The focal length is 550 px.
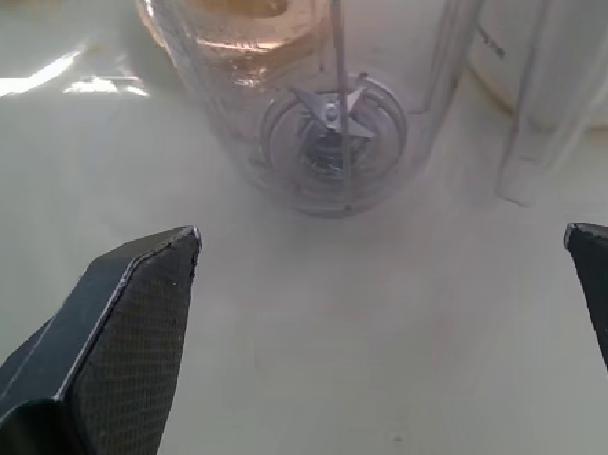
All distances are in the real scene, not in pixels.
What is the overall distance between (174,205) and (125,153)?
0.157ft

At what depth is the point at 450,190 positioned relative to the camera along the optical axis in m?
0.26

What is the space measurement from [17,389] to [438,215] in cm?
22.0

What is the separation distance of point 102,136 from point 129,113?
2.1 centimetres

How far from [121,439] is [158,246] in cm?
3.0

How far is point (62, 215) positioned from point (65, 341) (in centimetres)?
24.8

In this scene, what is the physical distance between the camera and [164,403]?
0.272ft

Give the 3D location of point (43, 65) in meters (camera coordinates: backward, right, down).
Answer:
(-0.345, -0.164, -0.102)

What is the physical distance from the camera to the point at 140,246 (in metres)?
0.09

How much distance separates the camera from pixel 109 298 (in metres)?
0.07

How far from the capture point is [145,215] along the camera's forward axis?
28.4 centimetres

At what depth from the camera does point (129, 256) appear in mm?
81

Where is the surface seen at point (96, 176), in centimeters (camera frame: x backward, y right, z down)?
(-30.0, -11.2, -2.8)

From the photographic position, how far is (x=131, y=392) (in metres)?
0.07

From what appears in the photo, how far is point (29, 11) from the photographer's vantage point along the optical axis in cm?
37.0

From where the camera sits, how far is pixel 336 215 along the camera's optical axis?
0.27m

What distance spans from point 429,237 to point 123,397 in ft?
0.66

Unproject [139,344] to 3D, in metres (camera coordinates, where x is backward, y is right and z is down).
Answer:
(-0.074, -0.022, 0.015)
